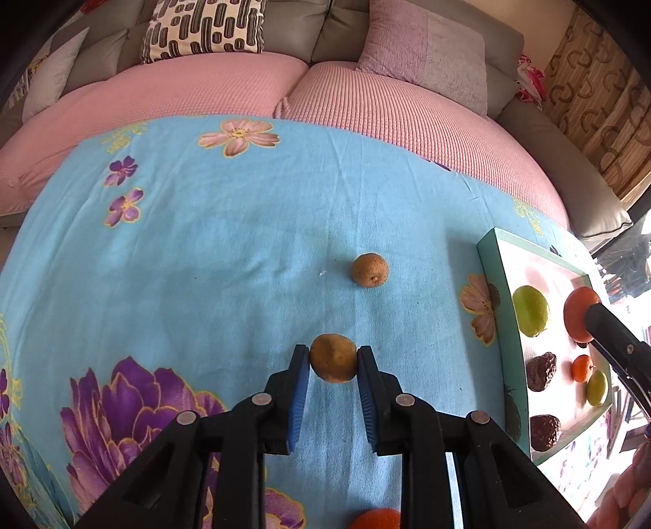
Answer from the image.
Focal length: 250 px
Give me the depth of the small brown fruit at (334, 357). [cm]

11.2 cm

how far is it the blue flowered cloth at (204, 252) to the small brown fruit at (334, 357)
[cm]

11.8 cm

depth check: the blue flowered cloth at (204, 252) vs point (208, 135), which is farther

point (208, 135)

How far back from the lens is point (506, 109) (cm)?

58.2 cm

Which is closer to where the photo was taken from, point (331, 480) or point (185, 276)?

point (331, 480)

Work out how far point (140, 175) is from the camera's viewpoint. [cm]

17.2 cm

